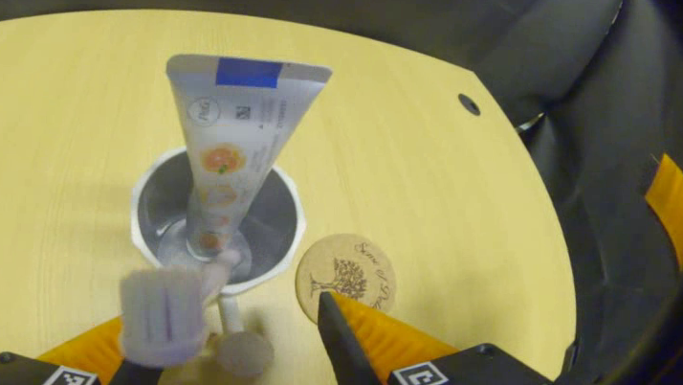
How far does the round cork coaster @ [345, 273] lie from the point of view of this shot (millimeters)? Roughly is fine. Digits only.
Answer:
264
Give the depth of point [339, 3] relative to the camera. Measure in millimeters. Roughly is fine. Digits only.
Answer:
447
Depth-wise, point [394, 162] or point [298, 253]: which comes first?
Answer:
point [298, 253]
Estimate the camera's range to point [473, 32]. Measure in millimeters. Roughly is fine. Digits only.
Answer:
550
the depth at point [46, 193] (millimeters)? Roughly is fine. Digits only.
Answer:
170
What is the depth value of point [387, 91] (millimeters)? Roughly is fine. Digits only.
Answer:
453
Say whether point [437, 213] is located less than 200 millimeters from the camera that shot this.
Answer:
No.
